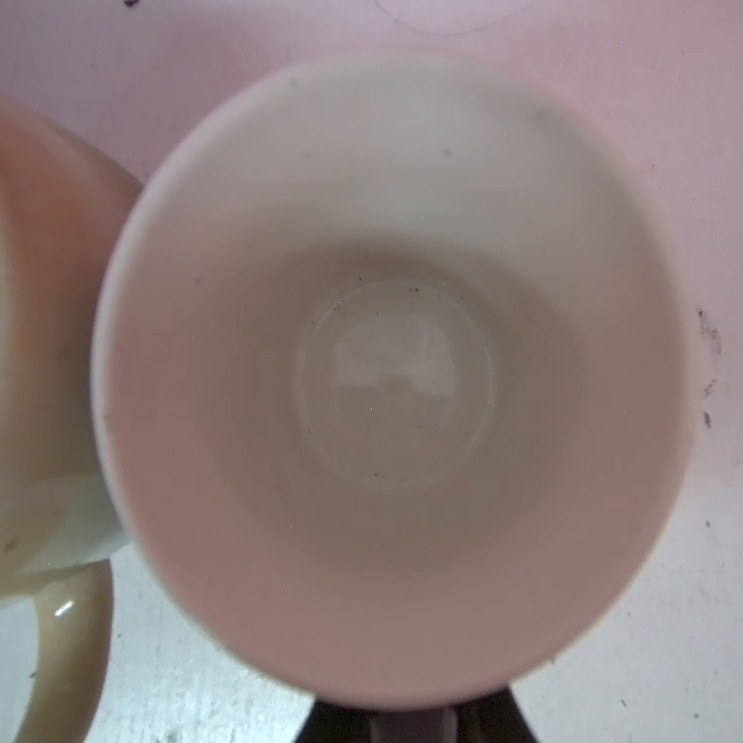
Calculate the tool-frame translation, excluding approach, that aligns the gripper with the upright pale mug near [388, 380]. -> Left: 0.8 cm, up: 2.4 cm.
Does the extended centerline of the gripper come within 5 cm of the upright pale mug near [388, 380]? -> Yep.
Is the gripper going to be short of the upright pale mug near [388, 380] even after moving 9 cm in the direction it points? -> Nope.
